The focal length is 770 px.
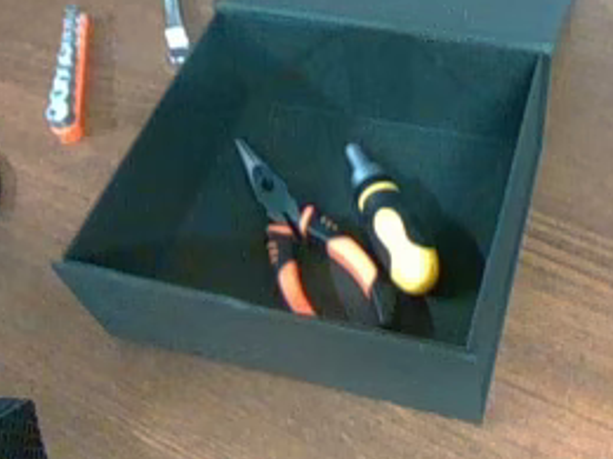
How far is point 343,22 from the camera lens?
429 millimetres

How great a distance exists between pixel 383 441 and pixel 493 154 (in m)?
0.18

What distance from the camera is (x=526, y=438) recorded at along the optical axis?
36.5 cm

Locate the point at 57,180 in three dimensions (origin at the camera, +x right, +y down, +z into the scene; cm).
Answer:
(-15.6, -3.3, 51.1)

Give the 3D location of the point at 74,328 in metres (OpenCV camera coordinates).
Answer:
(-0.125, 0.053, 0.447)

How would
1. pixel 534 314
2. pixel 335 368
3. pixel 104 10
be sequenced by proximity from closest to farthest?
pixel 335 368
pixel 534 314
pixel 104 10

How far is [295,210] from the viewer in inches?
17.51

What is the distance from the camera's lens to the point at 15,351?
0.45 meters

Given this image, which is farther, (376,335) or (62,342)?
(62,342)

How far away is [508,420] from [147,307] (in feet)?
0.59

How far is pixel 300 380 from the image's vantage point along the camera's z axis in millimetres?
397

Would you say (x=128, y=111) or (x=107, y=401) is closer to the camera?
(x=107, y=401)

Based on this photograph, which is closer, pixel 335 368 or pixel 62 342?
pixel 335 368

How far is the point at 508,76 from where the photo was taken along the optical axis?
0.41 metres

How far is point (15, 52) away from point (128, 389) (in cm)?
30.0

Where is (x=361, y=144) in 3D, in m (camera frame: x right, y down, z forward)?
(0.036, -0.054, 0.479)

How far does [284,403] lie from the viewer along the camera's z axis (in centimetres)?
39.9

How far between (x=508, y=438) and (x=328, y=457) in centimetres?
8.6

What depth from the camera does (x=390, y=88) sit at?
46.0cm

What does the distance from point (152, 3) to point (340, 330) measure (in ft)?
1.22

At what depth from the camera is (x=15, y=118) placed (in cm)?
54.9

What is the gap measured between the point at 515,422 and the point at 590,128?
19.6 cm

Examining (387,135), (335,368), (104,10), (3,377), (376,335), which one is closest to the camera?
(376,335)
